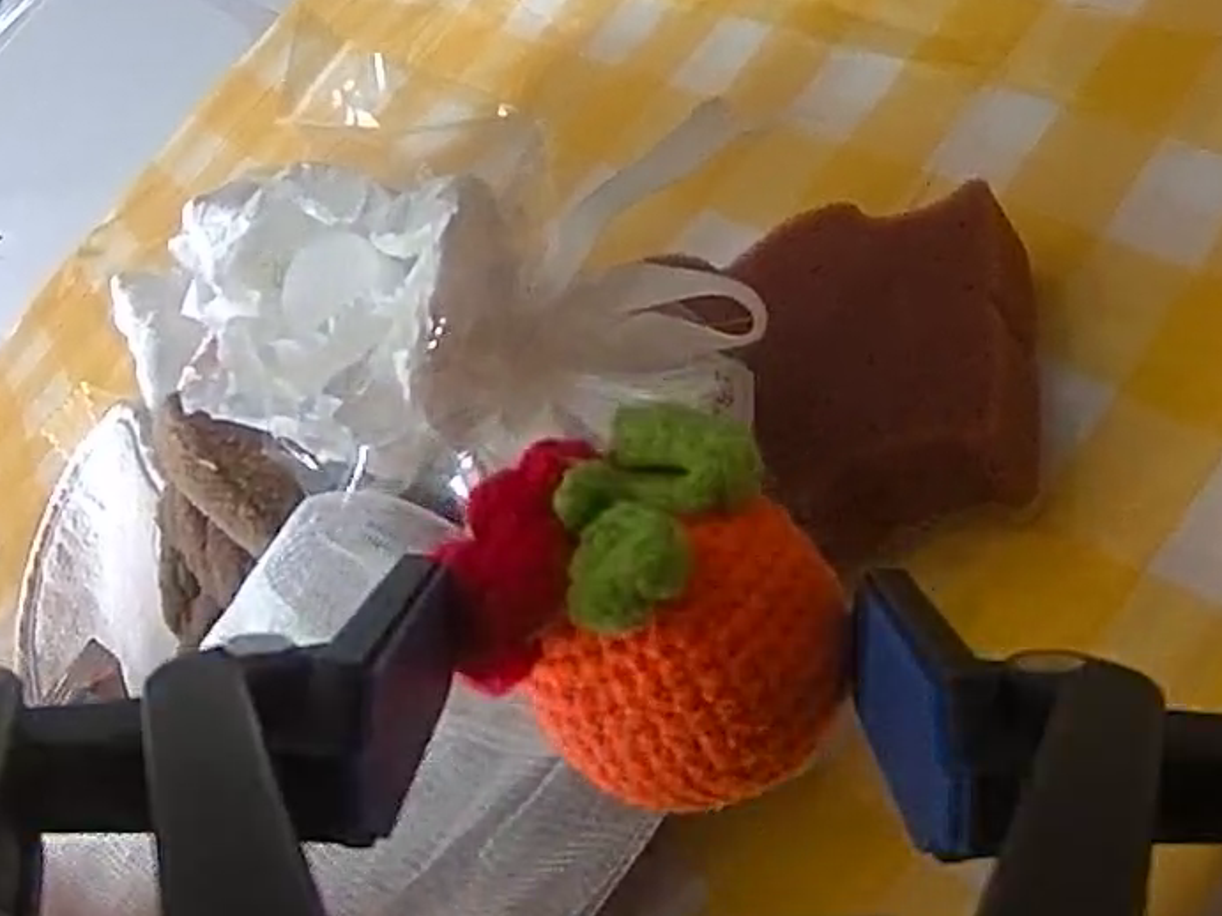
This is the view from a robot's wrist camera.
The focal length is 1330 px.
What is the distance between the camera and the brown spongy block near (x=899, y=363)? around 0.252 metres
How much length does the orange crochet fruit near (x=701, y=708) have? around 0.033 metres
how far away is the orange crochet fruit near (x=701, y=708) from the camera in this shot around 0.124 metres
